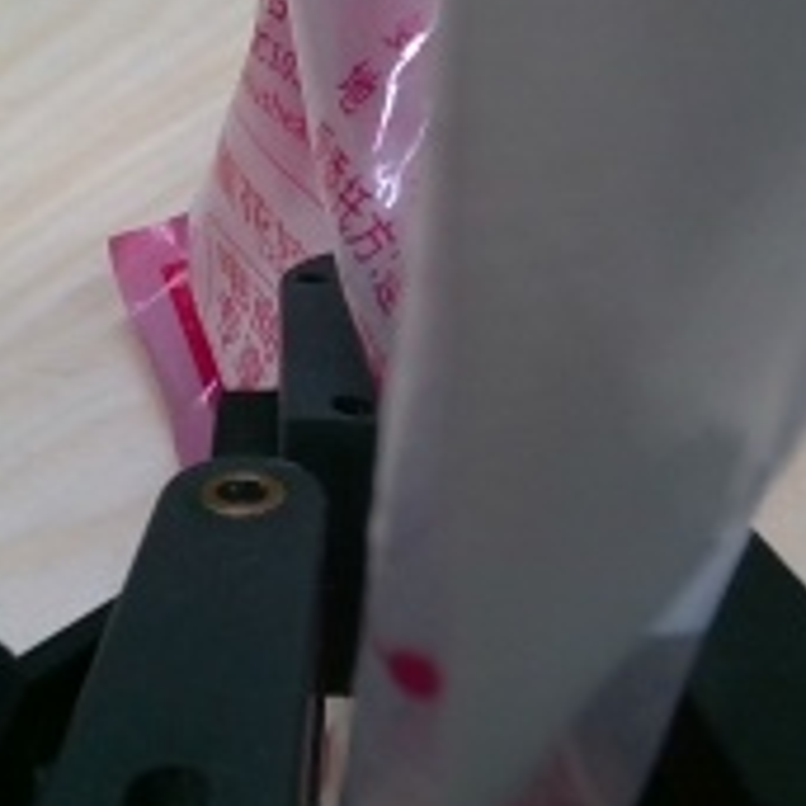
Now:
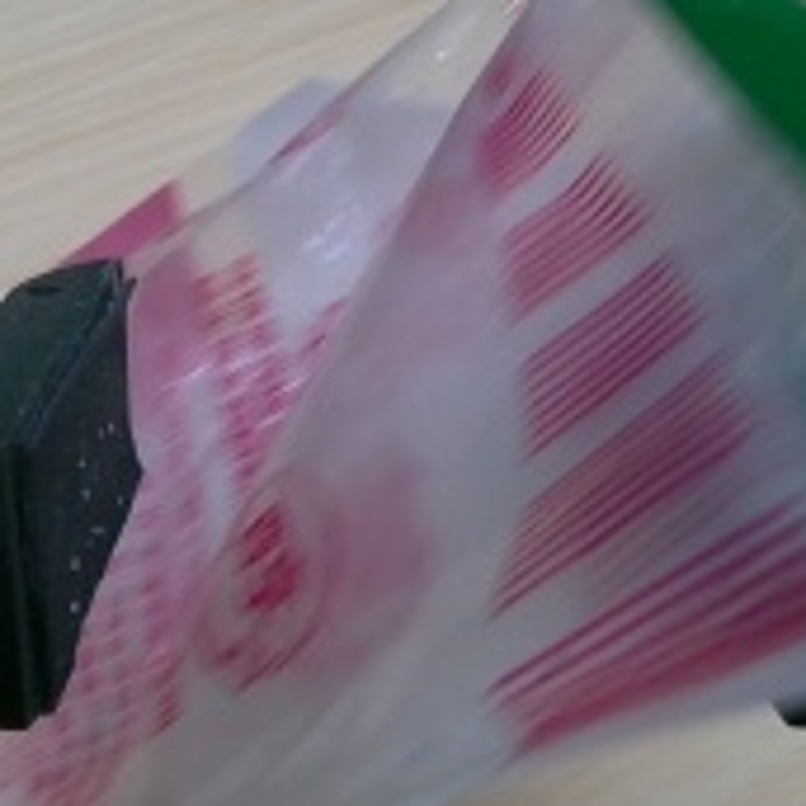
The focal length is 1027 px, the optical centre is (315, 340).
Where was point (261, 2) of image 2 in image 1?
out of view
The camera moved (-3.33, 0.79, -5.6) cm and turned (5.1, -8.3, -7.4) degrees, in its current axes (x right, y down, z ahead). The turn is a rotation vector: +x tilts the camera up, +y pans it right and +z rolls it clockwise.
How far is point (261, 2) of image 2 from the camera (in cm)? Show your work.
Same point in image 1: out of view, so can't triangulate
Depth by eye ≈ 36.0 cm
